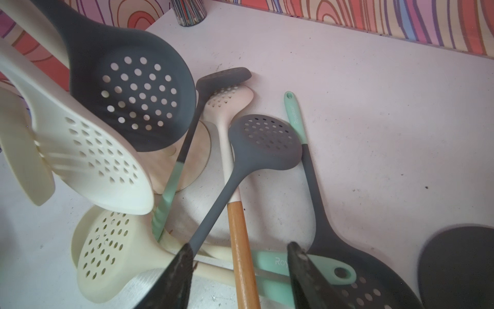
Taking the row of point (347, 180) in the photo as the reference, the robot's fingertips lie below it.
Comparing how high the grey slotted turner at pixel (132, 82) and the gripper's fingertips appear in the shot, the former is higher.
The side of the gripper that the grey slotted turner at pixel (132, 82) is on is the left.
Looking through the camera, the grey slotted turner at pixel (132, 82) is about 7 inches away.
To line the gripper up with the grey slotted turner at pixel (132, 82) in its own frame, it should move 4 inches left and 3 inches up.
